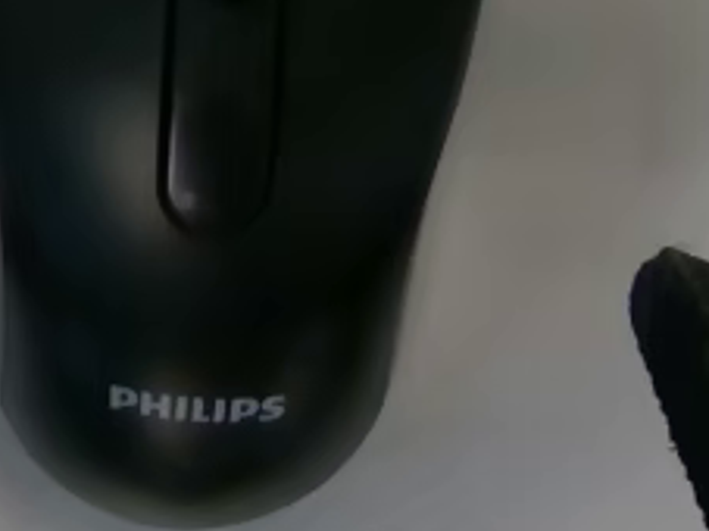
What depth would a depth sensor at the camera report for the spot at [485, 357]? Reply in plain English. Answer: Approximately 16 centimeters.
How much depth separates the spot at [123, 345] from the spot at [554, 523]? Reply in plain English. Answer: I'd say 6 centimeters.
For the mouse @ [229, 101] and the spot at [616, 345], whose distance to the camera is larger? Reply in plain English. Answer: The spot at [616, 345] is the more distant one.
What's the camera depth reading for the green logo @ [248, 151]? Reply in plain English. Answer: No green logo in view, so I can't say.
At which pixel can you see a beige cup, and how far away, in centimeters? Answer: This photo doesn't show any beige cup.
